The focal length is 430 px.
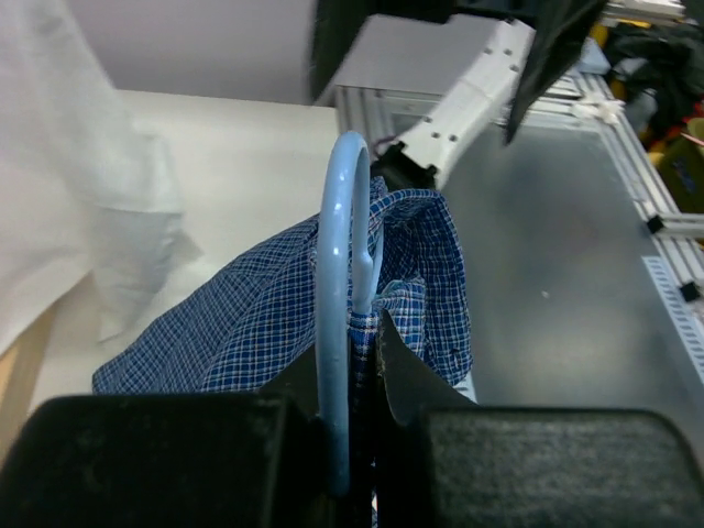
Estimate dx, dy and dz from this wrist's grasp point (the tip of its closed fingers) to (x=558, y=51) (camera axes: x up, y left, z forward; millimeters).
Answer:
(106, -81, 24)

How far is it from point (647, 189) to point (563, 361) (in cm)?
41.8

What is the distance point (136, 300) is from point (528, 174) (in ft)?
2.04

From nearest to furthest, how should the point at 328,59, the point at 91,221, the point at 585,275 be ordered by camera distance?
the point at 328,59 < the point at 91,221 < the point at 585,275

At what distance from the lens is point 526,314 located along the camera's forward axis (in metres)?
0.58

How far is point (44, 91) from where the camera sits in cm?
26.5

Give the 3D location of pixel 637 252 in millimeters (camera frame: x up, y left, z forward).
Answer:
(20, -449, 683)

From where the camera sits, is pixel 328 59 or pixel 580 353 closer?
pixel 328 59

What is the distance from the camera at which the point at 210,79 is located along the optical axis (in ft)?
2.27

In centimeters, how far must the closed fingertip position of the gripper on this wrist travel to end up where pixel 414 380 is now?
6.4

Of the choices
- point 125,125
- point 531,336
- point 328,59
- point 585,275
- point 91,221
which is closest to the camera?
point 328,59

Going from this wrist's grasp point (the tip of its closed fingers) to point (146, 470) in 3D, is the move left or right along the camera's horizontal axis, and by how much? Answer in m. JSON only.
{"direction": "left", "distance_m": 0.017}

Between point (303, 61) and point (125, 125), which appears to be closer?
point (125, 125)

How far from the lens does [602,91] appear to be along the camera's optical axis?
885 millimetres

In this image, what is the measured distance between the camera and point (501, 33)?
46.9cm

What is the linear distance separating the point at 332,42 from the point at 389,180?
295 millimetres

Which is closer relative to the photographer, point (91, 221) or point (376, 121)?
point (91, 221)

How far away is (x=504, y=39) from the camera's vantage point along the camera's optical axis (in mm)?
467

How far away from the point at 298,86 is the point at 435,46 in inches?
9.30

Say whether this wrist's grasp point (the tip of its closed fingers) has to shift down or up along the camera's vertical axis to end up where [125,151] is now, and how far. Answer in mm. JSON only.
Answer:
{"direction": "up", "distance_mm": 104}

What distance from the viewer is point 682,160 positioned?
4.316ft

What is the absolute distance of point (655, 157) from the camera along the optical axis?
1444mm

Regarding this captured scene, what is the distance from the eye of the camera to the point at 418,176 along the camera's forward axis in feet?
1.50

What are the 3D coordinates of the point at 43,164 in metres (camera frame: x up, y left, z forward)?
(0.098, 0.307, 0.414)

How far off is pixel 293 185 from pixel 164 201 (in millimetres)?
275

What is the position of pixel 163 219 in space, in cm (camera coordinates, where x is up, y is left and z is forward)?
(3.9, 16.7, 36.8)

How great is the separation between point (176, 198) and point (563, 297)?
0.52 meters
